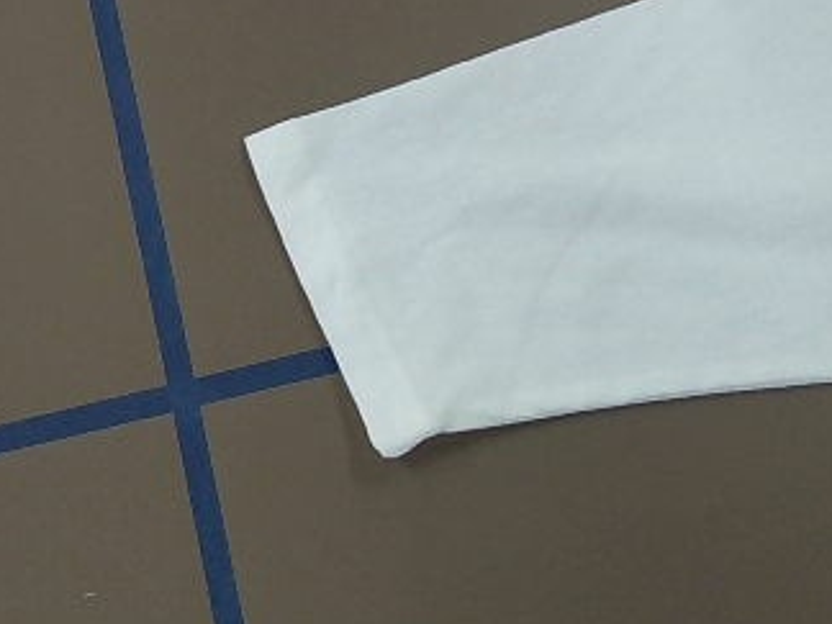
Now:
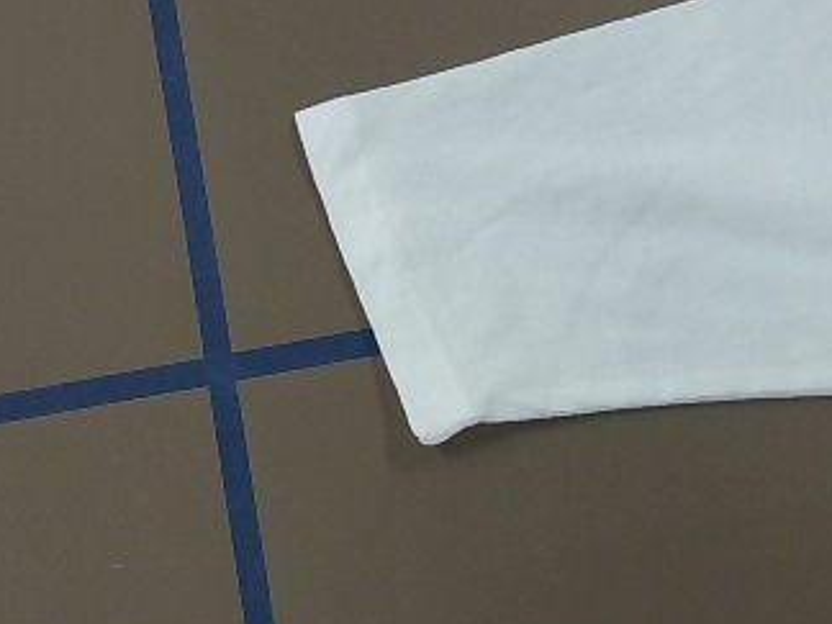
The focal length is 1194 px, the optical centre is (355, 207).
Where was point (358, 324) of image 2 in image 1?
[317, 343]
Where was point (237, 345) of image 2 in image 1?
[199, 370]
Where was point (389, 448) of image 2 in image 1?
[352, 463]
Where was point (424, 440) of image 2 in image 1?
[386, 453]
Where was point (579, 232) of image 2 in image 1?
[529, 239]
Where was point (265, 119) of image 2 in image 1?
[216, 145]
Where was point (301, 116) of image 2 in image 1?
[251, 141]
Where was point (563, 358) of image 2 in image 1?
[520, 365]
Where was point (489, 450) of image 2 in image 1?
[451, 460]
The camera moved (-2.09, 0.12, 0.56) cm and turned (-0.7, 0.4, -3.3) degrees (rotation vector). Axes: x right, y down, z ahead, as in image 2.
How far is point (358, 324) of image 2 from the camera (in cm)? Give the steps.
Match in image 1: (317, 343)
Lens distortion: small
Without the rotation = (317, 343) rotated by (0.7, -0.4, 3.3) degrees = (301, 326)
Disparity in x = 301 - 358 = -57 px
Pixels from centre = 301 - 355 = -54 px
Depth = (focal length * move right - pixels from centre * move ahead) / disparity = (1194 * (-2.09) - (-54) * 0.56) / (-57) = (-2495.46 - (-30.24)) / (-57) = -2465.22 / (-57) = 43.2 cm
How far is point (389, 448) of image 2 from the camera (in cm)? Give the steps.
Match in image 1: (352, 463)
Lens distortion: small
Without the rotation = (352, 463) rotated by (0.7, -0.4, 3.3) degrees = (329, 447)
Disparity in x = 329 - 389 = -60 px
Pixels from centre = 329 - 355 = -26 px
Depth = (focal length * move right - pixels from centre * move ahead) / disparity = (1194 * (-2.09) - (-26) * 0.56) / (-60) = (-2495.46 - (-14.56)) / (-60) = -2480.9 / (-60) = 41.3 cm
